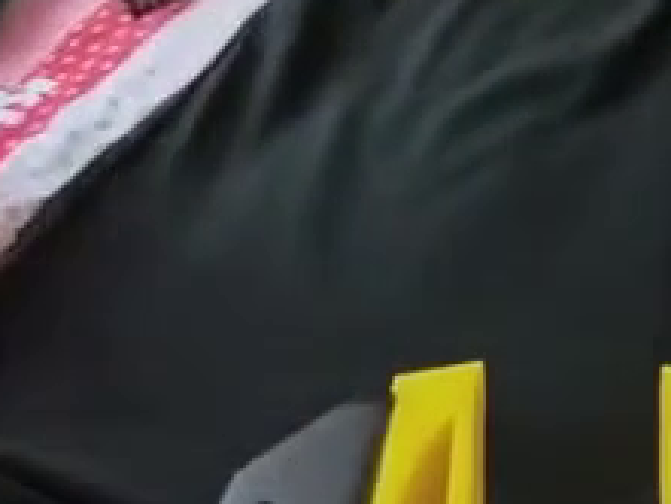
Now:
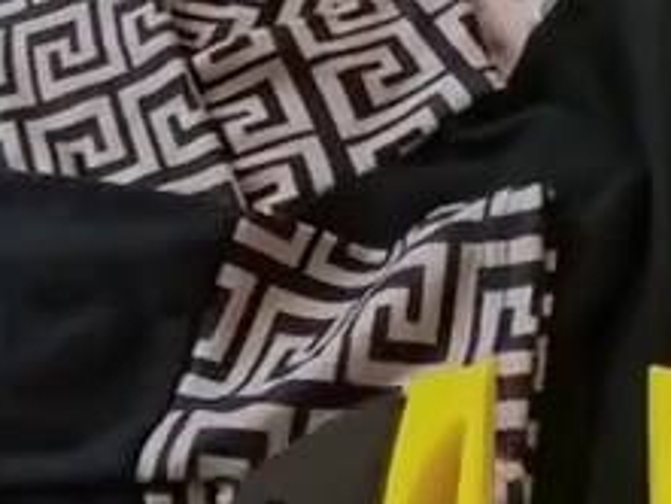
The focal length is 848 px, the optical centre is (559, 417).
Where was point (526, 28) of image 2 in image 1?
out of view
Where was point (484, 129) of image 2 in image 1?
out of view
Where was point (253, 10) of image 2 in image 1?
out of view
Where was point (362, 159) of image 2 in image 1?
out of view
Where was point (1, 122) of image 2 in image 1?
out of view
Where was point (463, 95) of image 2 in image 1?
out of view
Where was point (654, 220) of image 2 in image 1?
out of view
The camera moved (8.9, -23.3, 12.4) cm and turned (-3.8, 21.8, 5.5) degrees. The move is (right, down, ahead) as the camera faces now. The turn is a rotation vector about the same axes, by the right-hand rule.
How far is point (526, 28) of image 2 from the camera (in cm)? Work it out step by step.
Match in image 1: out of view, so can't triangulate
Depth ≈ 35.9 cm
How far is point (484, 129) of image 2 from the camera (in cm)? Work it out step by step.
Match in image 1: out of view, so can't triangulate
Depth ≈ 32.4 cm
